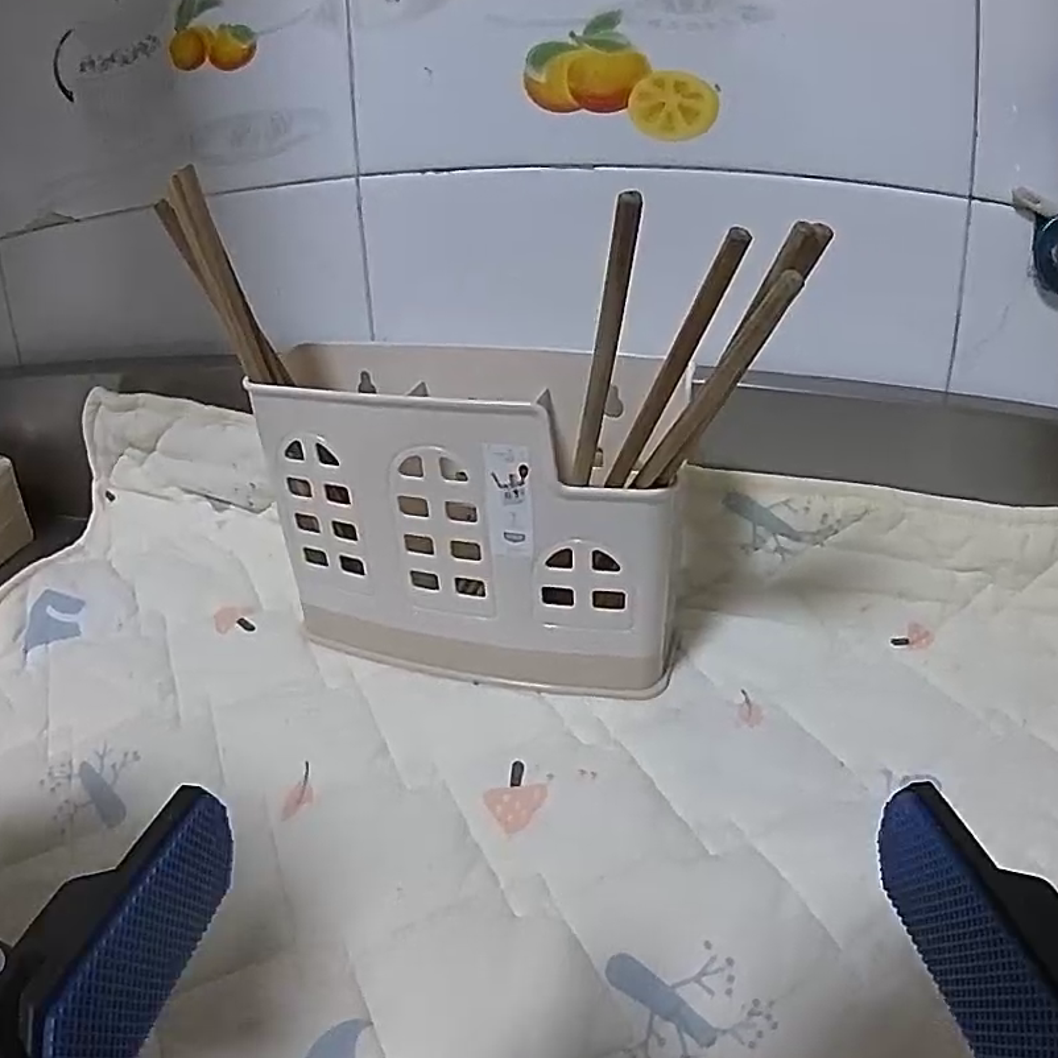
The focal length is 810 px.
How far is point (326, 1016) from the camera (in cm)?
23.5
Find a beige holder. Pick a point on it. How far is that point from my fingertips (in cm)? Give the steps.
Where the fingertips would meet: at (555, 790), depth ≈ 12.9 cm
Beige holder: at (445, 546), depth ≈ 35.1 cm
Forward = object depth - fingertip depth = 35.1 - 12.9 = 22.2 cm
Right of the fingertips ≈ -4.6 cm
Down from the fingertips ≈ -4.5 cm
Distance = sqrt(forward^2 + right^2 + down^2) = sqrt(22.2^2 + (-4.6)^2 + (-4.5)^2) = 23.1 cm
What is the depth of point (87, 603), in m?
0.424
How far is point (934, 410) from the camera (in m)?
0.382
